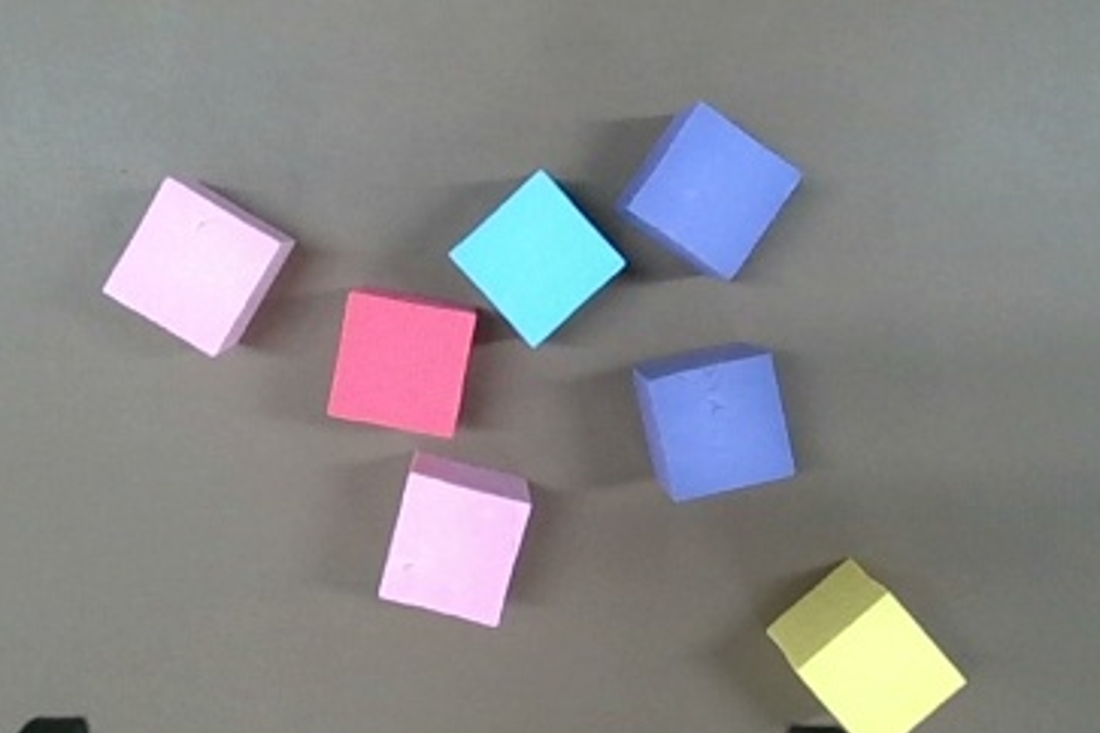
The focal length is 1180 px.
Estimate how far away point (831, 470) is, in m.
0.627
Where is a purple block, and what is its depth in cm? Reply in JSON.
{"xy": [713, 404], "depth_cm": 56.0}
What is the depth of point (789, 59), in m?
0.604
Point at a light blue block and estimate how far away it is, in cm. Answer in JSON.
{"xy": [537, 258], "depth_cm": 54.9}
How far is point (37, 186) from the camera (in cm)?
59.5
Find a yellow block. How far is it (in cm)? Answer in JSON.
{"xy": [846, 637], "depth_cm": 57.1}
